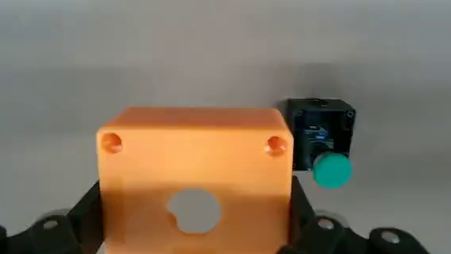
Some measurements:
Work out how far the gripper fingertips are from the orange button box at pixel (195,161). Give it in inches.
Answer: It's 1.7 in.
